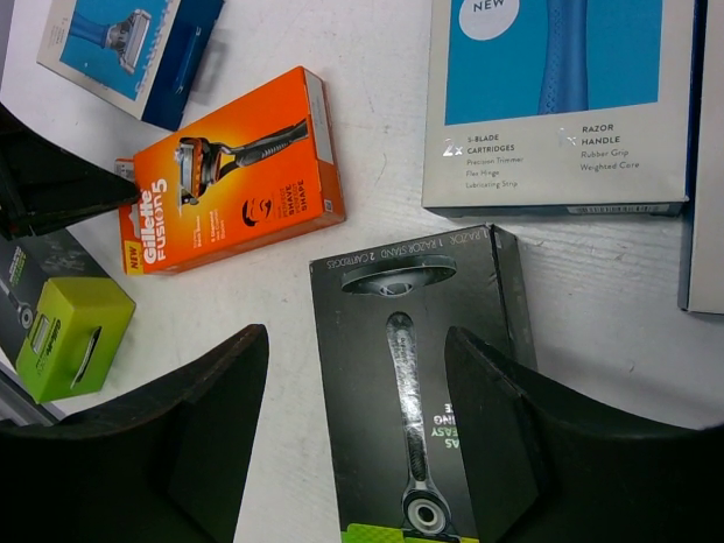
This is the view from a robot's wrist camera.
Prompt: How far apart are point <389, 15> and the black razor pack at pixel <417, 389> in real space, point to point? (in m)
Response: 0.224

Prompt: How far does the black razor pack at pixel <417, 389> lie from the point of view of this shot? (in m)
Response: 0.205

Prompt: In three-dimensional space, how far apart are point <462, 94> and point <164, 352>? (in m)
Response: 0.302

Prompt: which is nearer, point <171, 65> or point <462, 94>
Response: point <462, 94>

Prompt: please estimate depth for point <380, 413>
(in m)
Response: 0.215

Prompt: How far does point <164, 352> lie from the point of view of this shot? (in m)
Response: 0.375

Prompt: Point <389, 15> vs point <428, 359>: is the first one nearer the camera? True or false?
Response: false

